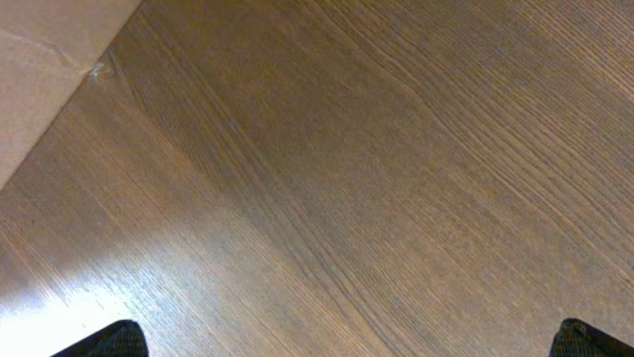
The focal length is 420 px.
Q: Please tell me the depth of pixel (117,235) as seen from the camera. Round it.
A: about 42 cm
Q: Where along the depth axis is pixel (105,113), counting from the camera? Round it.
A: about 43 cm
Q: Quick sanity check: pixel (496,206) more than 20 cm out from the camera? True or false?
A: true
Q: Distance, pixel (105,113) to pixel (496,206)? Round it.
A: about 38 cm
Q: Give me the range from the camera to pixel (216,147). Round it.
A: about 39 cm
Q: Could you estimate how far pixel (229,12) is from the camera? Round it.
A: about 40 cm
